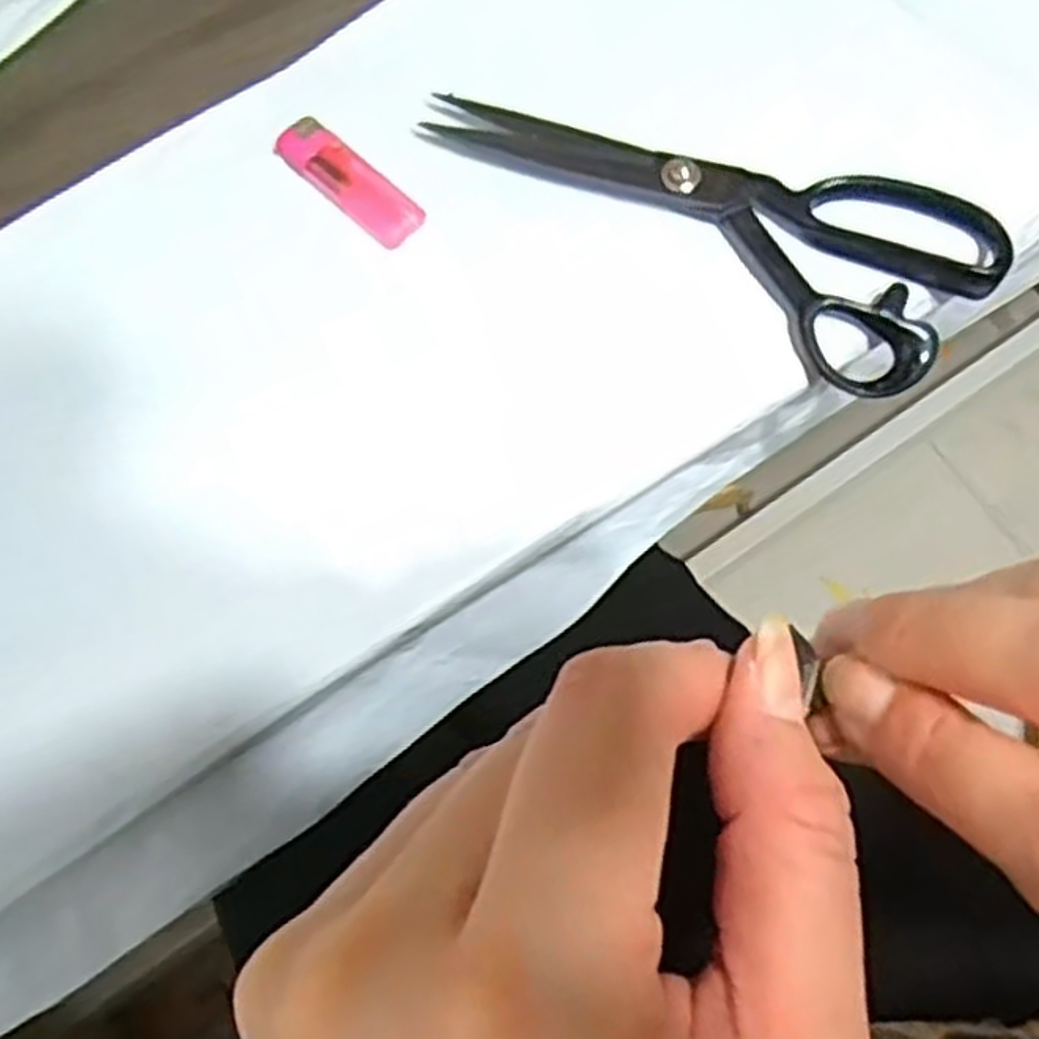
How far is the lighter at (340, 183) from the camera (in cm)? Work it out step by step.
Edges: (286, 128), (411, 235)
Real span across the line of sight ≈ 7.2 cm
Span in the image = √((411 − 286)² + (235 − 128)²) = 165 px
Focal length ≈ 1040 px
Distance = focal length × real span / span in the image = 1040 × 7.2 / 165 = 45.4 cm
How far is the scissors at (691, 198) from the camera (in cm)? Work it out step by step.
Edges: (419, 135), (1012, 250)
Real span across the line of sight ≈ 25.6 cm
Span in the image = √((1012 − 419)² + (250 − 135)²) = 604 px
Distance = focal length × real span / span in the image = 1040 × 25.6 / 604 = 44.1 cm
